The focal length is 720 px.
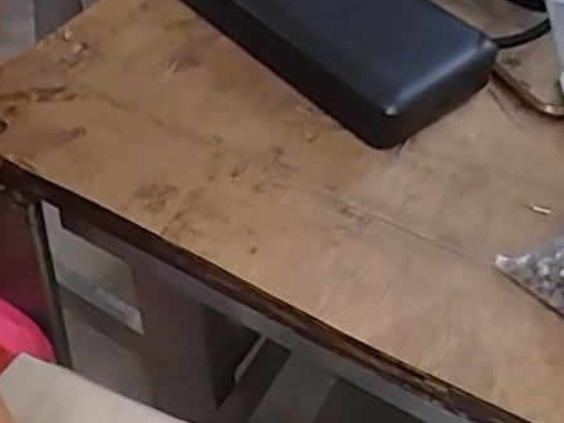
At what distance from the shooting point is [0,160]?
0.28 m

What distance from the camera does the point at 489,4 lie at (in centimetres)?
39.9

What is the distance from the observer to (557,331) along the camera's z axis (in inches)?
10.03

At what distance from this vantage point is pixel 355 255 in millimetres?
269

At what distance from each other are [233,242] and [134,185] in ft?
0.16

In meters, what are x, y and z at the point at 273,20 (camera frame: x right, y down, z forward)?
(-0.004, -0.089, 0.334)

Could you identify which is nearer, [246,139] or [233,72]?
[246,139]

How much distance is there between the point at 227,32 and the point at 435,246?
6.03 inches

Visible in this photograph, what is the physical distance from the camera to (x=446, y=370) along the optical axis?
237mm

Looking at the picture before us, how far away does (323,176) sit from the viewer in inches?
11.54

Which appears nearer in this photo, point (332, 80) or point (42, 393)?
point (42, 393)

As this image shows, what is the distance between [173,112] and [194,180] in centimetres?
4.5

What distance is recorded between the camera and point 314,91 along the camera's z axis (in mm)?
323

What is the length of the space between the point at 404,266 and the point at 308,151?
67mm

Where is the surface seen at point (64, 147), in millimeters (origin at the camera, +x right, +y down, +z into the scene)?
(-90, -26, 289)

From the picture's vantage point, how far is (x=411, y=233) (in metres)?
0.28

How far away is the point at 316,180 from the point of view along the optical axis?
0.29m

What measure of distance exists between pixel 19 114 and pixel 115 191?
0.07m

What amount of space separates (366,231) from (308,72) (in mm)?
87

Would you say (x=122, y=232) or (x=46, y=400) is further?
(x=122, y=232)

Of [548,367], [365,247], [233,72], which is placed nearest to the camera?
[548,367]

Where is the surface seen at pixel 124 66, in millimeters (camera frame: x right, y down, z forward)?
(-74, -69, 334)

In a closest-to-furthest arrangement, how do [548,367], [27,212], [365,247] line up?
[548,367] < [365,247] < [27,212]
